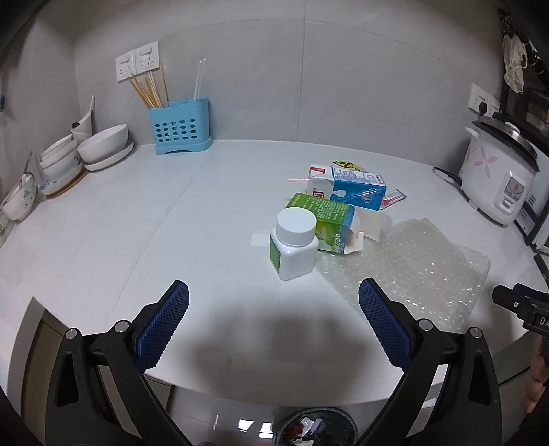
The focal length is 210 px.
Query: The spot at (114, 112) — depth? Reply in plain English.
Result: Looks like 47.5 centimetres.
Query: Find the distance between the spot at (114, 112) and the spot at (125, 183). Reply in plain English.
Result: Straight line: 35.0 centimetres.
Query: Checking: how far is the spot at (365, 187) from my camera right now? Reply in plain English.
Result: Depth: 26.1 centimetres.
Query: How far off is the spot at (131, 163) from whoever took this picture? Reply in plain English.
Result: The spot at (131, 163) sits about 46.8 centimetres away.
